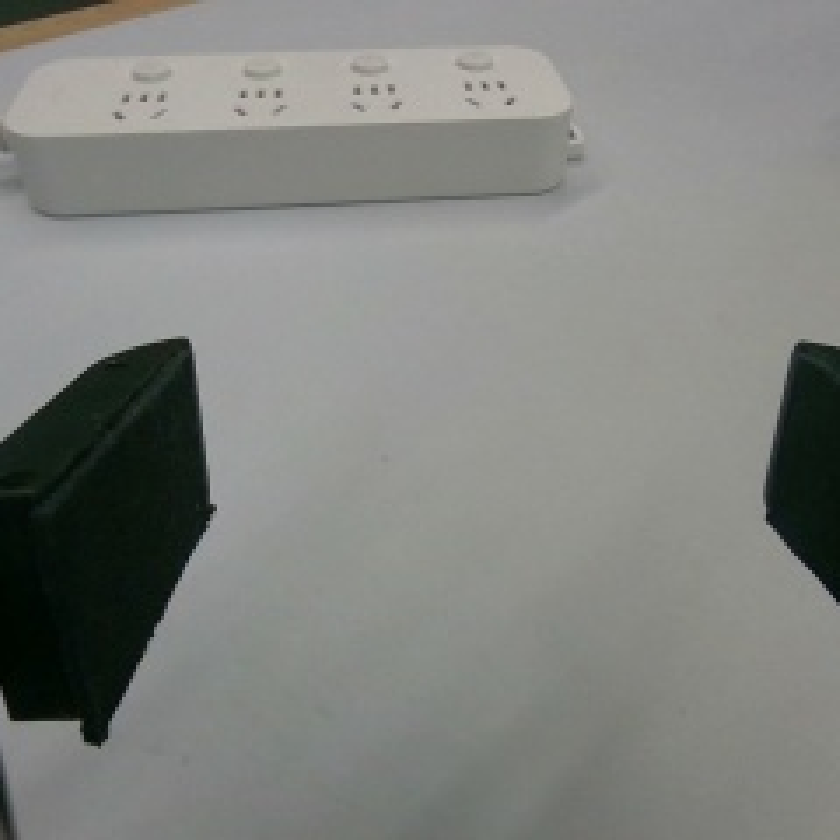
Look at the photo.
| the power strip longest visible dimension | 7.7 inches |
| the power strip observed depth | 10.2 inches |
